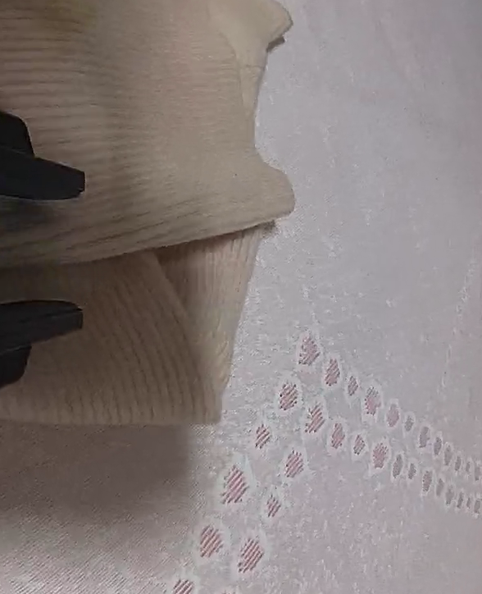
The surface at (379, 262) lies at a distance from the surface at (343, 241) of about 3.9 cm.
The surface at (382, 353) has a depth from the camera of 29.2 cm.
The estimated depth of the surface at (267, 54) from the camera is 25.0 cm.
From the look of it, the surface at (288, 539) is 21.9 cm from the camera.
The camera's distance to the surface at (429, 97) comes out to 41.5 cm.
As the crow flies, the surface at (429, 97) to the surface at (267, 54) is 23.5 cm.
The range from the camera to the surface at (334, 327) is 26.1 cm.
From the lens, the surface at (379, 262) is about 30.1 cm away.
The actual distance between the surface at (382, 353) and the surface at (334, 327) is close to 5.1 cm.
